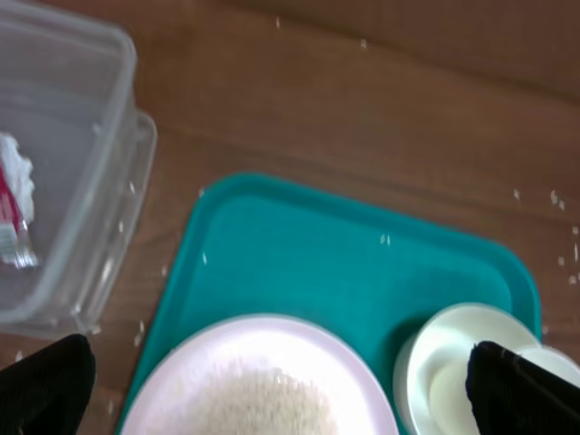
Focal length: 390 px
Given pixel (97, 324) and pixel (279, 131), return the one farther from the camera. Answer: pixel (279, 131)
Let me know the depth of pixel (543, 283). (Unit: cm) Round it. Answer: roughly 37cm
Tell me which of pixel (318, 99) and pixel (224, 199) is more distant from the lens. Answer: pixel (318, 99)
How far is pixel (543, 283) located from pixel (12, 332)? (Unit: cm) Round it. Answer: roughly 44cm
delta depth pixel (376, 133) vs pixel (12, 332)? (Unit: cm) Round it. Answer: roughly 12cm
